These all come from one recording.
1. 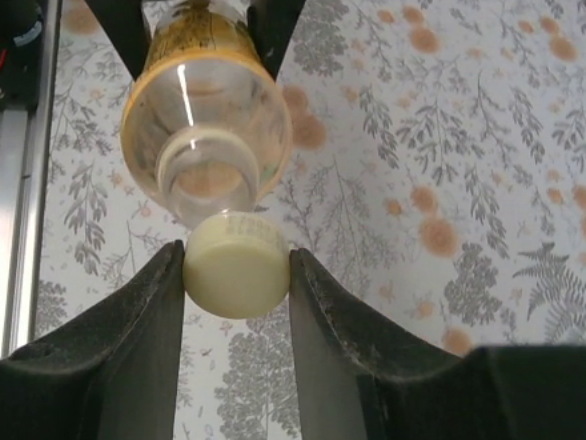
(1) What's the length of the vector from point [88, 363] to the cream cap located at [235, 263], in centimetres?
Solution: 7.3cm
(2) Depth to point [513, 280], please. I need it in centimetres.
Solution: 54.9cm
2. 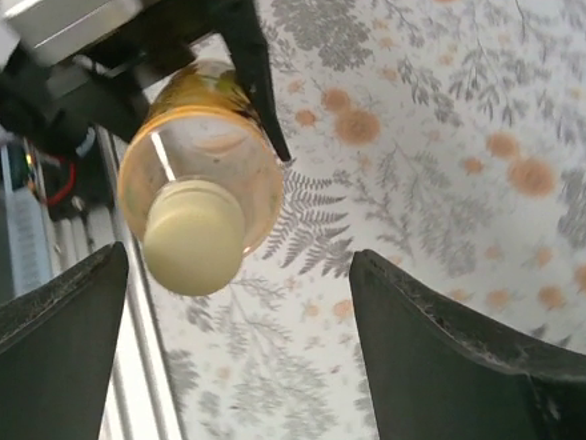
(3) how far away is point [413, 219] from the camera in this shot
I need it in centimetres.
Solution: 50.8cm
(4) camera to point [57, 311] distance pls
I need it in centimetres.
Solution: 9.4cm
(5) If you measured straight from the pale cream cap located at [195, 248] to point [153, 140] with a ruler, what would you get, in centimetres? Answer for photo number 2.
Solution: 5.0cm
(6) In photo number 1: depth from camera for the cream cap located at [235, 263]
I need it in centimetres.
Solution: 13.8cm
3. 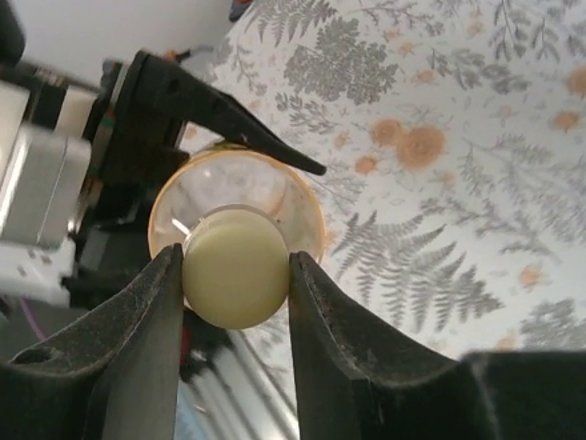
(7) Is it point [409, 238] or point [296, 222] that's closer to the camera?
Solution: point [296, 222]
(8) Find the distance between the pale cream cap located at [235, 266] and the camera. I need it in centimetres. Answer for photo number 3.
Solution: 14.0cm
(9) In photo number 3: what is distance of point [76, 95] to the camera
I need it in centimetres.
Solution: 21.1cm
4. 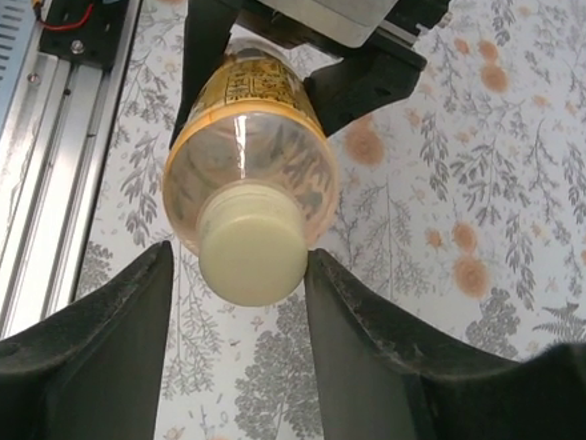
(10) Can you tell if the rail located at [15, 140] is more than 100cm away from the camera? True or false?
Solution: false
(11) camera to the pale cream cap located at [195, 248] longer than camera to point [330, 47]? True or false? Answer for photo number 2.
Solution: false
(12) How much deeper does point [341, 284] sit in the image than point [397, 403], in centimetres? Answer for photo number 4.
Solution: 4.9cm
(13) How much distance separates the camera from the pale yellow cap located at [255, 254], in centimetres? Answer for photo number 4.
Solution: 13.9cm
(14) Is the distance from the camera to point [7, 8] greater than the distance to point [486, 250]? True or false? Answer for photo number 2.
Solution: false
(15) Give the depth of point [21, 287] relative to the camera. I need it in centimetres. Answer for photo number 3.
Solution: 45.8cm
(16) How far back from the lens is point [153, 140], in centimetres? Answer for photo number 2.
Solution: 17.9cm
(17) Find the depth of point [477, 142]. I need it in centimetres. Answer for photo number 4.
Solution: 62.0cm
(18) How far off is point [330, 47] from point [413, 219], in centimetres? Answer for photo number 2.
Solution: 23.4cm
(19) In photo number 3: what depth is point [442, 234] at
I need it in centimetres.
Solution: 46.5cm
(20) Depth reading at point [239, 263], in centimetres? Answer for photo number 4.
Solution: 13.9cm
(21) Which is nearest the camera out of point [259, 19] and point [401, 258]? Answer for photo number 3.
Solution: point [401, 258]
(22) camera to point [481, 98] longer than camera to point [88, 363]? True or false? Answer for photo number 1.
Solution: true
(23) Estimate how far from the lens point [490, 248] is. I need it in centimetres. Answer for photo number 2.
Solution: 49.0cm
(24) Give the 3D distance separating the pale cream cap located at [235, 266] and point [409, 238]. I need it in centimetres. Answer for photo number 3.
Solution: 36.0cm
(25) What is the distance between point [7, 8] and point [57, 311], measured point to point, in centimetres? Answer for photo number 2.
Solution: 11.9cm
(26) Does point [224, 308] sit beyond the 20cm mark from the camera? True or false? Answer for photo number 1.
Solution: false
